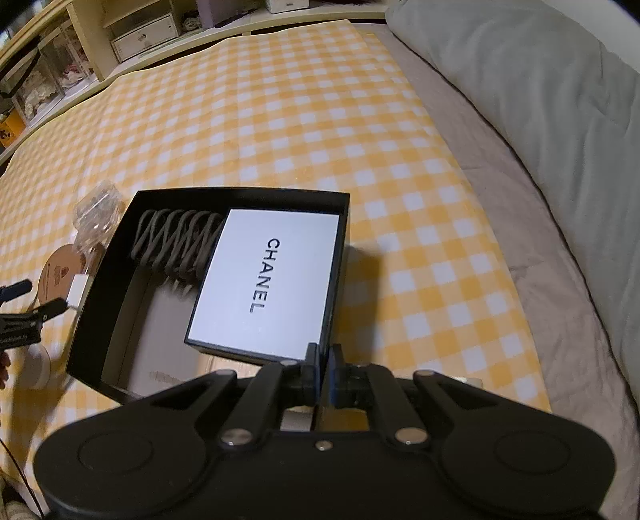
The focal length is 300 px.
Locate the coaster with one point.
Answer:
(56, 272)

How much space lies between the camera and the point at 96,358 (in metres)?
0.19

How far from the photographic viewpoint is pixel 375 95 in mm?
350

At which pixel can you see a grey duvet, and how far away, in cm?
(540, 120), 23.6 cm

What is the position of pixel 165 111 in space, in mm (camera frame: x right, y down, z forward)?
(-260, -267, 373)

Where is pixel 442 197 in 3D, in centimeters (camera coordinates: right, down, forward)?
(11.8, -8.1, 27.6)

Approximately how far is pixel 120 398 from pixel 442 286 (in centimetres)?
27.1

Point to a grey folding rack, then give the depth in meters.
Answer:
(176, 244), 0.221 meters

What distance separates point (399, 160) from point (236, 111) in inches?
9.15

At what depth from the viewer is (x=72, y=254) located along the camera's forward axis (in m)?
0.28

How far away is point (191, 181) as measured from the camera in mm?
310

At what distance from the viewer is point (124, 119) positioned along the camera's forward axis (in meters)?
0.38

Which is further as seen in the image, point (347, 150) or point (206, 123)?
point (206, 123)

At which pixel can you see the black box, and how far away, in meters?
(120, 288), 0.220 meters

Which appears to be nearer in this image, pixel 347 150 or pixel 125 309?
pixel 125 309

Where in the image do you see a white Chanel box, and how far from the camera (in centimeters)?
(272, 280), 19.7 centimeters

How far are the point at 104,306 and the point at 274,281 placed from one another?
15.6cm

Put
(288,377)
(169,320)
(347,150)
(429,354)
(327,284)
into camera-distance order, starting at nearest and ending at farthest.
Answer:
(288,377) < (327,284) < (429,354) < (169,320) < (347,150)

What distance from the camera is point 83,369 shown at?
0.565 feet

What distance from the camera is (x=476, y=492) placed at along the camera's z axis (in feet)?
0.12

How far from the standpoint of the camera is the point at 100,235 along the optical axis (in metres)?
0.28

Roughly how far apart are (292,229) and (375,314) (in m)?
0.09
